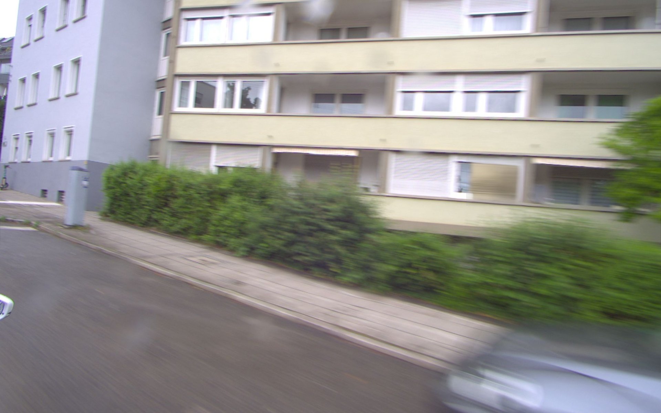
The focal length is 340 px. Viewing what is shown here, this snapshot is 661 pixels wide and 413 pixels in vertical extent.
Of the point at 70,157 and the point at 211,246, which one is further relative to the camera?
the point at 70,157

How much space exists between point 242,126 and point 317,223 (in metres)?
7.98

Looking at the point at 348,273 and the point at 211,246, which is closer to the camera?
the point at 348,273

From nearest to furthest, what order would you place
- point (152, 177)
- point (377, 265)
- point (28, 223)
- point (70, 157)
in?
point (377, 265) < point (28, 223) < point (152, 177) < point (70, 157)

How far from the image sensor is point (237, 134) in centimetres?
1372

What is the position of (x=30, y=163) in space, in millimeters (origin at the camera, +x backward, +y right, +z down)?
(-17093, -15172, -2513)

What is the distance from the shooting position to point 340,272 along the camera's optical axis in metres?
7.40

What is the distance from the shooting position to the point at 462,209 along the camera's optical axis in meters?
11.7

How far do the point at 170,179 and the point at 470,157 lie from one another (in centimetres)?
1006

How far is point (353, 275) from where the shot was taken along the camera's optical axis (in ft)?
22.9

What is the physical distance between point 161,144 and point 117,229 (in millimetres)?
4881

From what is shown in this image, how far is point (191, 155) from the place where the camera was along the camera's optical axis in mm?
14260

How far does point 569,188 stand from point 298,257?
35.0ft

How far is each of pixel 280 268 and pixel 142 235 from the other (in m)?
5.14

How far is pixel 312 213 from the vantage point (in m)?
7.51

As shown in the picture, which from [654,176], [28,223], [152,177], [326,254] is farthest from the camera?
[152,177]

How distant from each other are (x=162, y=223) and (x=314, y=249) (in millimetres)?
6093

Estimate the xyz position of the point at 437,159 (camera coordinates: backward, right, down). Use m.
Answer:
(-11.99, 3.73, -1.91)

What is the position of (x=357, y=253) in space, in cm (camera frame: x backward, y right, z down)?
(-736, 56, 79)

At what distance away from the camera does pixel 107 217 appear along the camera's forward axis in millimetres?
12668

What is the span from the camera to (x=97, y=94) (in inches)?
559

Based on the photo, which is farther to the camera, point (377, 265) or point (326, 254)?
point (326, 254)

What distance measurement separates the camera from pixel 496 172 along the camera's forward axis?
1192cm
